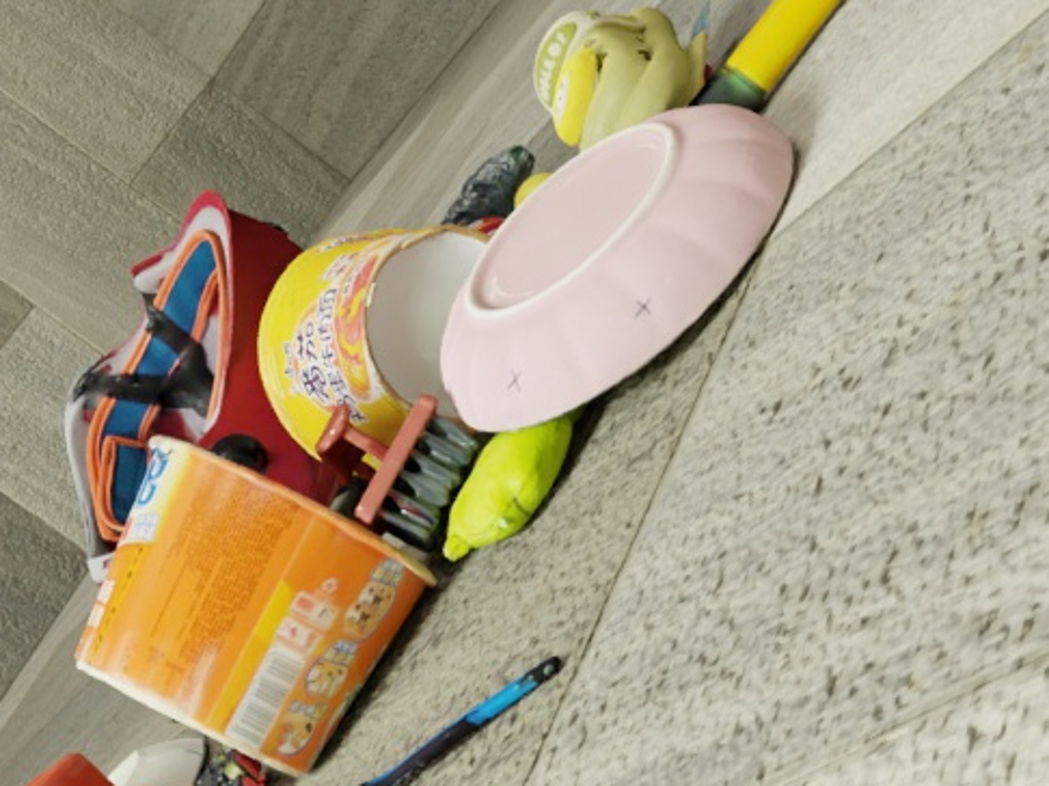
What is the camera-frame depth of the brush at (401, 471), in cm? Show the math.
Opposite edges: (323, 434), (461, 490)
Real span parallel to the image plane ≈ 7.1 cm
Span in pixels = sqrt((461 - 323)^2 + (490 - 434)^2) = 149 px
Focal length ≈ 1980 px
Depth = focal length * real span / span in pixels = 1980 * 7.1 / 149 = 94.3 cm
